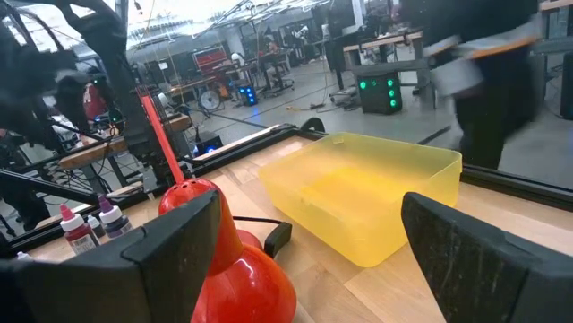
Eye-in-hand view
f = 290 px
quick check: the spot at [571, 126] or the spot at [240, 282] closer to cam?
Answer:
Should be the spot at [240, 282].
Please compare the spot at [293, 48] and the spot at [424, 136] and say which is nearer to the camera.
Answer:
It's the spot at [424, 136].
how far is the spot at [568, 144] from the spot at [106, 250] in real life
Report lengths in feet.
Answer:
About 8.5 ft apart.
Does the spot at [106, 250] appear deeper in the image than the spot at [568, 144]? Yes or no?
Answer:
No.
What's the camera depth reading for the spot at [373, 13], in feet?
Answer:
10.8 ft.
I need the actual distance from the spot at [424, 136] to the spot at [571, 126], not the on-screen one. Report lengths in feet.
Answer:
About 3.1 ft apart.
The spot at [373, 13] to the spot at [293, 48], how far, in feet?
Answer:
It comes to 4.8 ft.
